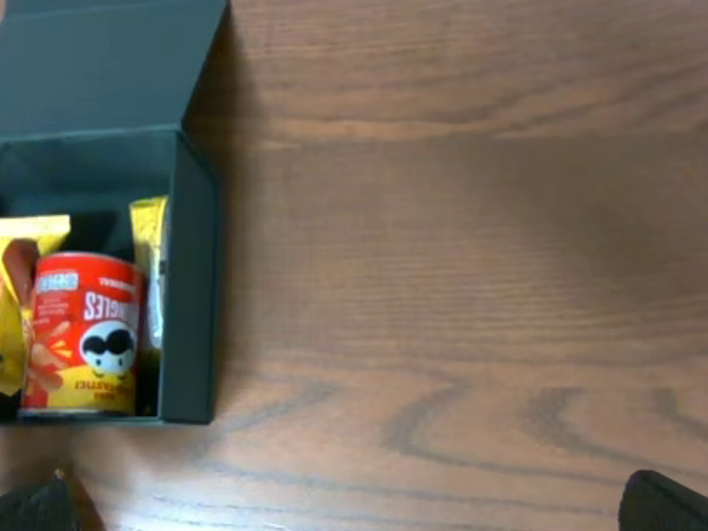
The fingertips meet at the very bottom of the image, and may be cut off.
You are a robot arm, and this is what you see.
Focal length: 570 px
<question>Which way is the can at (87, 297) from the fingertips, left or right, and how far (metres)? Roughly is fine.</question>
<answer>0.16 metres to the left.</answer>
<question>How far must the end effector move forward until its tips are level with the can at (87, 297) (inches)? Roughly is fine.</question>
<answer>10 inches.</answer>
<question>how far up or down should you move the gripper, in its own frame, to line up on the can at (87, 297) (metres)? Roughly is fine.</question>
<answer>0.07 metres down.</answer>
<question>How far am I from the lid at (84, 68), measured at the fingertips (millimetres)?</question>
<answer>392 millimetres.</answer>
